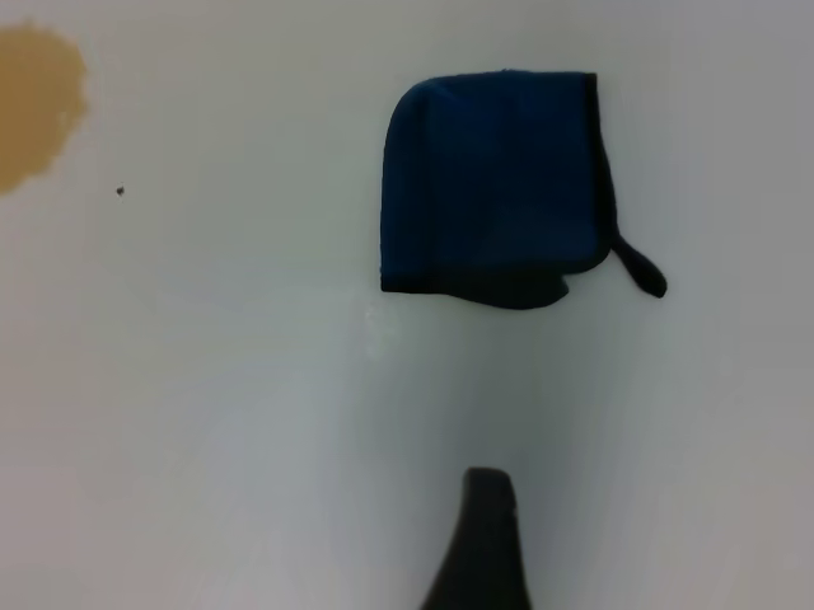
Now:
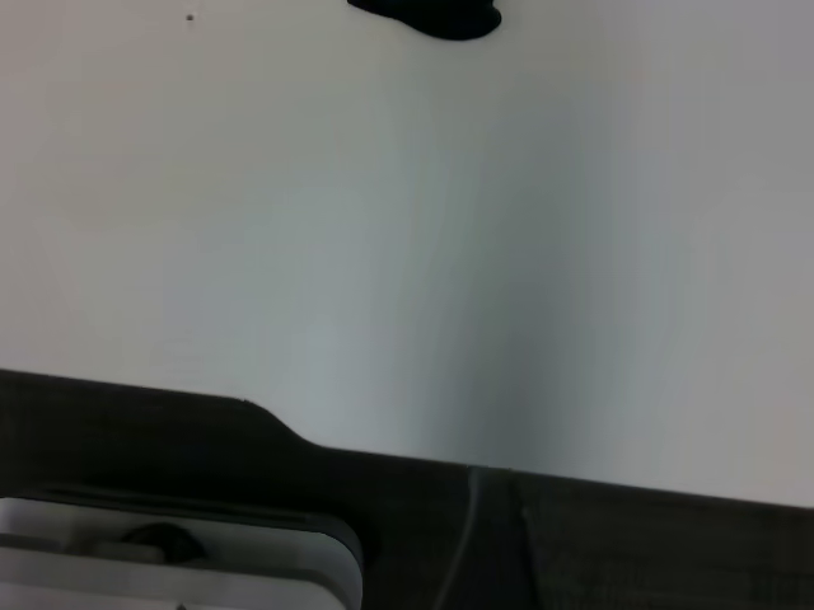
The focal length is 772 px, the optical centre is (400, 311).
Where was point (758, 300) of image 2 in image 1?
[790, 586]
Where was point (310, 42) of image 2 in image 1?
[266, 235]
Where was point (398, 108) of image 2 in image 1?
[366, 320]
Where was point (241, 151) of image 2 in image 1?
[166, 360]
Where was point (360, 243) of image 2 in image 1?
[305, 483]
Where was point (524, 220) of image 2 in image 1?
[511, 467]
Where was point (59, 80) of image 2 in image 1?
out of view
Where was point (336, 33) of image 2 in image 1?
[298, 227]
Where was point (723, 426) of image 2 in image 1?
out of view
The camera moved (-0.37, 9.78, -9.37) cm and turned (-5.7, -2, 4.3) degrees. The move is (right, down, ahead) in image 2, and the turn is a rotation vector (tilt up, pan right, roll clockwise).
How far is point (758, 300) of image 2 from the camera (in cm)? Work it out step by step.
In image 1: (790, 586)
Lens distortion: small
With the camera's turn undone = (790, 586) rotated by (5.7, 2, -4.3) degrees = (829, 476)
Disparity in y = 476 - 300 = 176 px
Pixels from centre = 476 - 311 = 165 px
Depth = (focal length * move down - pixels from centre * move ahead) / disparity = (772 * 9.78 - 165 * (-9.37)) / 176 = (7550.16 - (-1546.05)) / 176 = 9096.21 / 176 = 51.7 cm
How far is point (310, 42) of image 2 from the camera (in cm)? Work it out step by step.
In image 1: (266, 235)
Lens distortion: small
With the camera's turn undone = (266, 235) rotated by (5.7, 2, -4.3) degrees = (284, 167)
Disparity in y = 167 - 42 = 125 px
Pixels from centre = 167 - 311 = -144 px
Depth = (focal length * move down - pixels from centre * move ahead) / disparity = (772 * 9.78 - (-144) * (-9.37)) / 125 = (7550.16 - 1349.28) / 125 = 6200.88 / 125 = 49.6 cm
